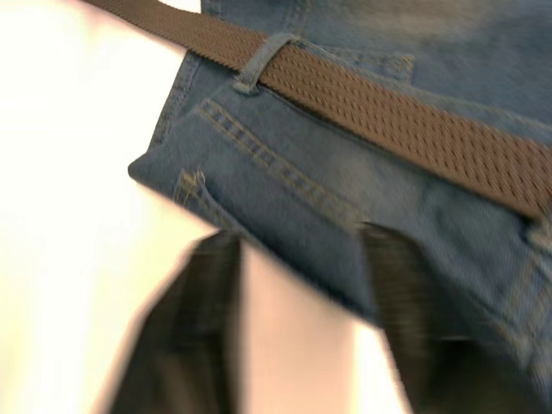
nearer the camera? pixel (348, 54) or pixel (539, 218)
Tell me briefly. Pixel (539, 218), it seems.
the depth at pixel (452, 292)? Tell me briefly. 66 mm or so.
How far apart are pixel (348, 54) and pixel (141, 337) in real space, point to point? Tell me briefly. 174 mm or so.
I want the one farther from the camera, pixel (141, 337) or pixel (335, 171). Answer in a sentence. It's pixel (335, 171).
